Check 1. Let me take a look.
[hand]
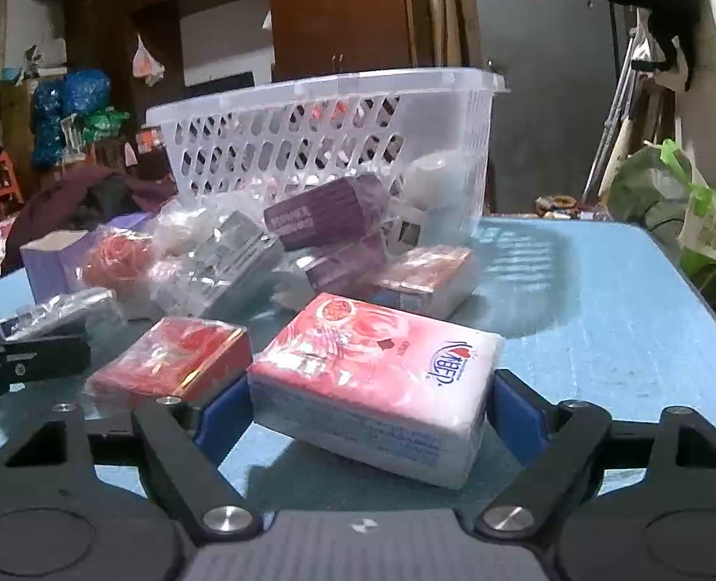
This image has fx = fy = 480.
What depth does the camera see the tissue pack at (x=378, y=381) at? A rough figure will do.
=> 12 centimeters or so.
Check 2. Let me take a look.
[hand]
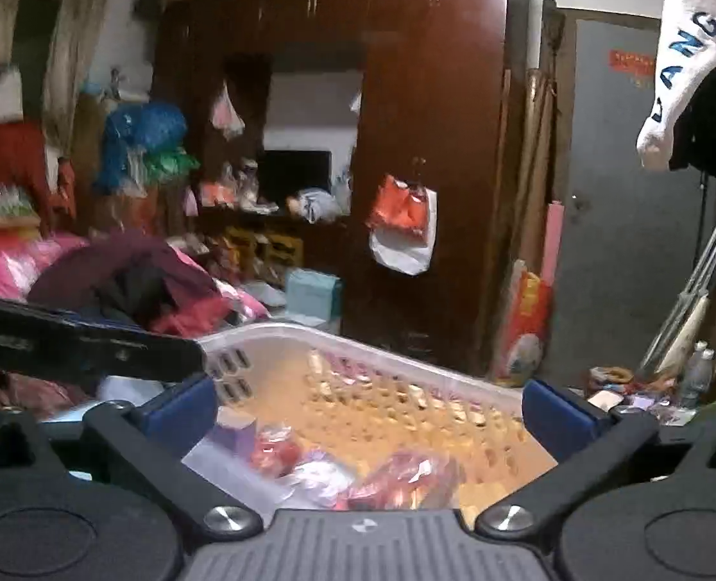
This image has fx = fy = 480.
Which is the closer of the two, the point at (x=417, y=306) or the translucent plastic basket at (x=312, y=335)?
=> That's the translucent plastic basket at (x=312, y=335).
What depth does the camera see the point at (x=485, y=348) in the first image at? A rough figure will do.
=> It's 13 centimeters away.
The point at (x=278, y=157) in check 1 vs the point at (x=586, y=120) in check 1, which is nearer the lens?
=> The point at (x=278, y=157) in check 1 is closer.
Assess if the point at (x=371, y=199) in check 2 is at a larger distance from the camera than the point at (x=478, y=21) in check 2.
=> Yes
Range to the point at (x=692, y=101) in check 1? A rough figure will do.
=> Depth: 105 centimeters.
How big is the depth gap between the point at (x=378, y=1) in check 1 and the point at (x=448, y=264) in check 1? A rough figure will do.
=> About 190 centimeters further away.
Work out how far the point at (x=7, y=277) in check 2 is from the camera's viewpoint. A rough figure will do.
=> Around 133 centimeters.
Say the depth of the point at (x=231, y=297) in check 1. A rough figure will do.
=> 25 centimeters from the camera.
